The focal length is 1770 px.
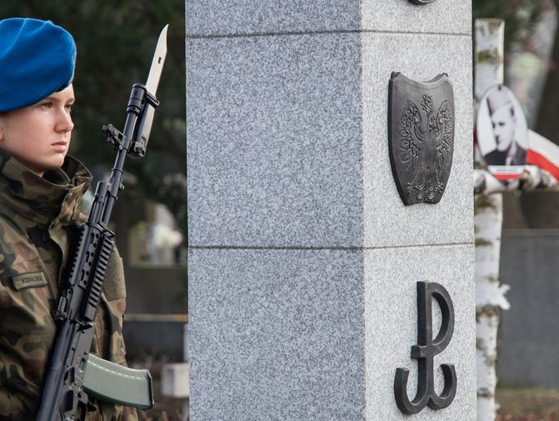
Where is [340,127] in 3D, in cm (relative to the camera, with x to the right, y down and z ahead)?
(18, -25, 520)

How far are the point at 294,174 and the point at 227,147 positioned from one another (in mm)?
256

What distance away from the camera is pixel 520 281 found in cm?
1670

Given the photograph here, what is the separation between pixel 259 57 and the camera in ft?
17.6

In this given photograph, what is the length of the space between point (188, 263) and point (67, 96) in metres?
1.32

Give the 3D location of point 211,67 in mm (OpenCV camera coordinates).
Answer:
(-211, -442, 5451)

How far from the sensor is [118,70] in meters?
14.1

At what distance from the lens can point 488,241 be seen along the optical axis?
8443 mm

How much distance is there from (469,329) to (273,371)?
68 centimetres

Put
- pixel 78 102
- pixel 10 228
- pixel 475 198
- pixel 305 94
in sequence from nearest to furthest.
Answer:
1. pixel 10 228
2. pixel 305 94
3. pixel 475 198
4. pixel 78 102

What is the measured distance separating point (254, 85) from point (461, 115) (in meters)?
0.68

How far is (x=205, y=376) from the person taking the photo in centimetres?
548

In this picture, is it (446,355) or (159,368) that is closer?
(446,355)

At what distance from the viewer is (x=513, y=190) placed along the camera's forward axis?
8474 mm

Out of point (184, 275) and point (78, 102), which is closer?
point (78, 102)

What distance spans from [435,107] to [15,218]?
5.73 feet

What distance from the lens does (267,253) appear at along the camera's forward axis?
5.35m

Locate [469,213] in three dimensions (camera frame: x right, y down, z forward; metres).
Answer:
(0.60, 0.01, 5.62)

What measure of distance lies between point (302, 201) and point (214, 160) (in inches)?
13.5

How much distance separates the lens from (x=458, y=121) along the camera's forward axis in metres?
5.53

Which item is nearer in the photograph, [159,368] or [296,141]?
[296,141]

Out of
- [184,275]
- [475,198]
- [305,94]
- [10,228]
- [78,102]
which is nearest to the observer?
[10,228]

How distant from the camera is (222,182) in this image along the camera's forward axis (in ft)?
17.8
